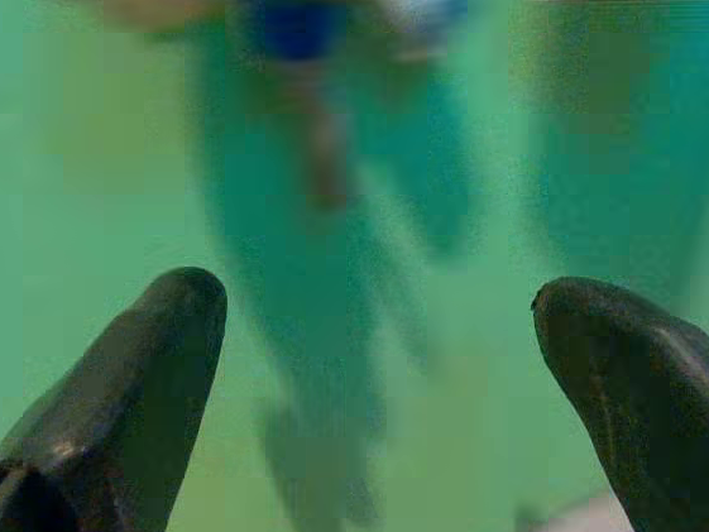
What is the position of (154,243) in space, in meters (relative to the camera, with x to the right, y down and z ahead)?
(-0.047, -0.005, 0.119)

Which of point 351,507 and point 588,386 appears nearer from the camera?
point 588,386

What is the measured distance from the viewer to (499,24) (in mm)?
121

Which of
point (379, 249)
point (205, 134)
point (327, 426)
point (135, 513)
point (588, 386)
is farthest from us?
point (327, 426)

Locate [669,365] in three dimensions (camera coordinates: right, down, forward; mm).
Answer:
(42, 13, 67)

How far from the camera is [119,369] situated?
6.3cm

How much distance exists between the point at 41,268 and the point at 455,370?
4.76 inches

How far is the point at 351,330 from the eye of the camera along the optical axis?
0.489 ft

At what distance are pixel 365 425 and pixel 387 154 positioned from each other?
0.09 m

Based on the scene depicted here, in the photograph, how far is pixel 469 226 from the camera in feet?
0.48

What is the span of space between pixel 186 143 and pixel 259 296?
4.3 cm

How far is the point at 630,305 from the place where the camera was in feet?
0.26

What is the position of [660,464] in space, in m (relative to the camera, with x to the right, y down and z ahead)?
(0.042, 0.027, 0.071)

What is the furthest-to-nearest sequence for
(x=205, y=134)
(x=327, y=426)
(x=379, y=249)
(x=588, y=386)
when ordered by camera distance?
(x=327, y=426), (x=379, y=249), (x=205, y=134), (x=588, y=386)

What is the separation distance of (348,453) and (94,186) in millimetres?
115

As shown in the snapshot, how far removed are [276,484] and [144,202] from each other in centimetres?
10.3

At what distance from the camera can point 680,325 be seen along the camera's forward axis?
0.07 m

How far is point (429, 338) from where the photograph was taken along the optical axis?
0.520 feet

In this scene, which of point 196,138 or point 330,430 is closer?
point 196,138

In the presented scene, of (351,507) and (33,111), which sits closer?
(33,111)

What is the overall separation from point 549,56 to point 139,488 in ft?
0.43

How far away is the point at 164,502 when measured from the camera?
2.98 inches

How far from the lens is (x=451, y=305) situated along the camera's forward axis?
0.509ft
